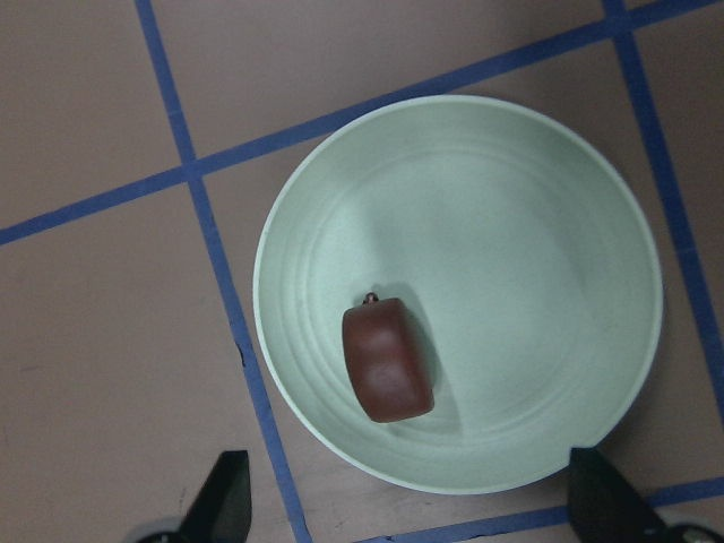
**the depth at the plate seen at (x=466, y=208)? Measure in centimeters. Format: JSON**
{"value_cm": 27.9}

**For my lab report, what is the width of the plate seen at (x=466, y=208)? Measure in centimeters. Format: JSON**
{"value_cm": 20.1}

